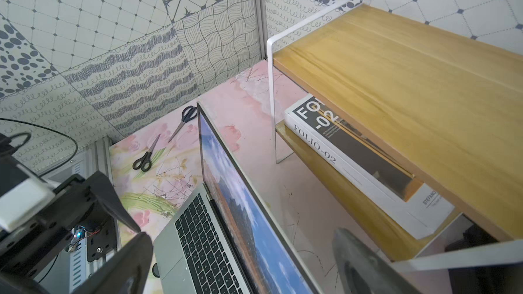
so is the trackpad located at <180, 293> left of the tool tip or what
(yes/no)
yes

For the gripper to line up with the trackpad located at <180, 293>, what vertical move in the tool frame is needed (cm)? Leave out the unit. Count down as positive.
35.1

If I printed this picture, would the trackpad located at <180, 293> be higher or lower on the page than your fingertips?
lower

